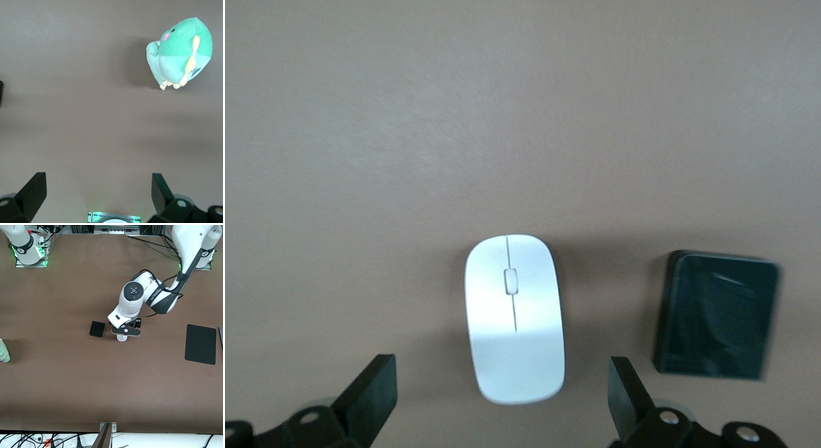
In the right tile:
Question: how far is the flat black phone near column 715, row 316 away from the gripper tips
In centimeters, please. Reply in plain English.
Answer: Looks like 13.5 cm.

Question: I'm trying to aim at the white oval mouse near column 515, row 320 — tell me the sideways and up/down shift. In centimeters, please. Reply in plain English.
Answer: 0.4 cm right and 0.6 cm up should do it.

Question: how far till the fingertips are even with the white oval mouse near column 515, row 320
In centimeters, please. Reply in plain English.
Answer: Approx. 4.3 cm.

